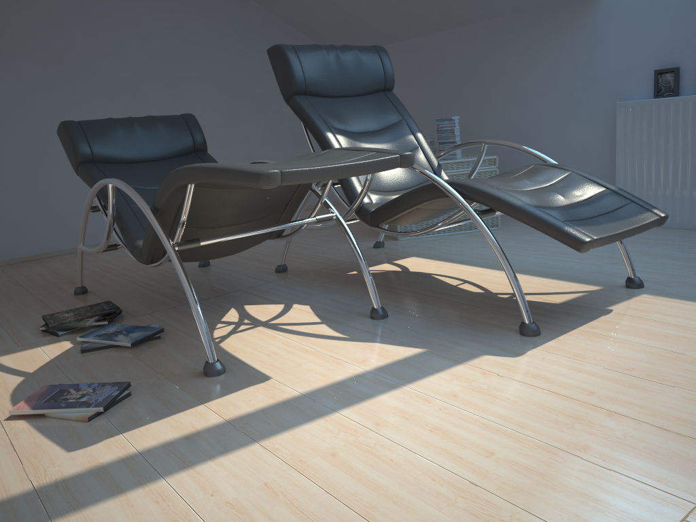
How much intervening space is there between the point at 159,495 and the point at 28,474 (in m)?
0.40

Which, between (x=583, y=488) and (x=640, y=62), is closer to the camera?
(x=583, y=488)

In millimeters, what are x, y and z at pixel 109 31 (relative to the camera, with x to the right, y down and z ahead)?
(-1902, -1831, 4811)

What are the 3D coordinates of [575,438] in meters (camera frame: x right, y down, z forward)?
(0.56, 0.44, 1.48)

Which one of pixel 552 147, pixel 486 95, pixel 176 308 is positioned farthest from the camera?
pixel 486 95

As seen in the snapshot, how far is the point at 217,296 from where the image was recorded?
3.11 m

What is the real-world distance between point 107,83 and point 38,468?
399cm

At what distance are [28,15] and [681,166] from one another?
4.62 metres

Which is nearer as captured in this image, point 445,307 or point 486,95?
point 445,307

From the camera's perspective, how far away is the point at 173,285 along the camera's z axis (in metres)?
3.43

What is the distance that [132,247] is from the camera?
265cm

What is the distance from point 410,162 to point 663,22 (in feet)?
8.56

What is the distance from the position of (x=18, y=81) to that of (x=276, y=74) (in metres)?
2.44

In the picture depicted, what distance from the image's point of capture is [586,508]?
122cm

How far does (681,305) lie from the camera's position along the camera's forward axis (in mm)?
2360

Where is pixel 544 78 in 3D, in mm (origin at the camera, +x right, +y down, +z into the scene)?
(1431, -1331, 4397)

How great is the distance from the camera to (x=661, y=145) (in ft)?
12.2

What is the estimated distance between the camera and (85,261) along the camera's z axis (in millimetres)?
4430

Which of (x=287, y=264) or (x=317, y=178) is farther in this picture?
(x=287, y=264)

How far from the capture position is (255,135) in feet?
18.7

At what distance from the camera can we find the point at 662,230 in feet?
12.3

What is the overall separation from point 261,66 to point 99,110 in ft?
5.16

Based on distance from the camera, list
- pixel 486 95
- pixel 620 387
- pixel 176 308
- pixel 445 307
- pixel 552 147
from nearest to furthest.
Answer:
pixel 620 387
pixel 445 307
pixel 176 308
pixel 552 147
pixel 486 95
